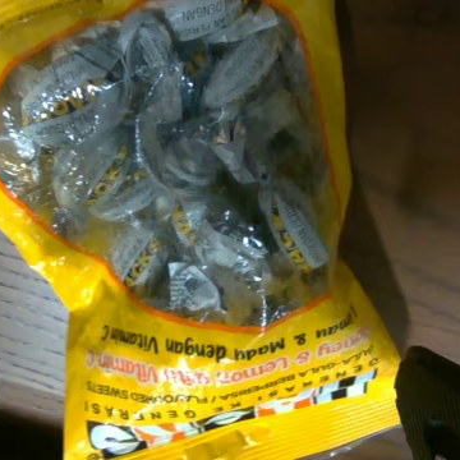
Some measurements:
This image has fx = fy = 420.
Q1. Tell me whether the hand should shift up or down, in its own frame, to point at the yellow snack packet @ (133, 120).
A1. up

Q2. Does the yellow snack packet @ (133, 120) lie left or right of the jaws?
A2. left

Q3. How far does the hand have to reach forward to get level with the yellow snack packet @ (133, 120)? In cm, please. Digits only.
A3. 2.2

